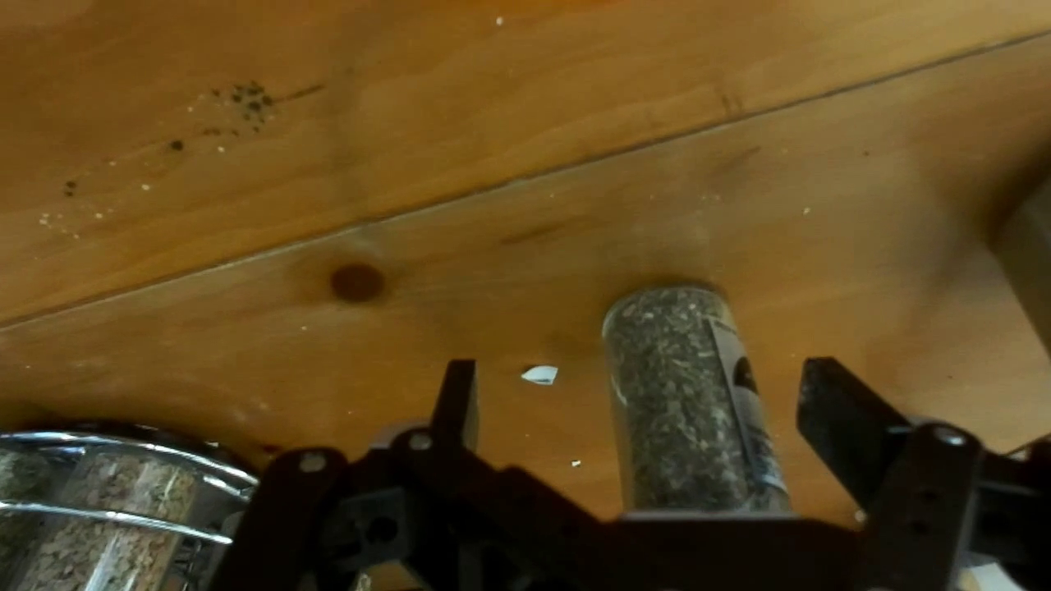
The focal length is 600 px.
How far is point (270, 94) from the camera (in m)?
0.136
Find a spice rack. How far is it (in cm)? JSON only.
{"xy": [126, 495], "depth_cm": 21.1}
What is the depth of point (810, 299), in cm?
19.6
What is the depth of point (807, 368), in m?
0.155
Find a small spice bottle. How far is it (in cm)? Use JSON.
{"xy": [699, 462], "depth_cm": 15.2}
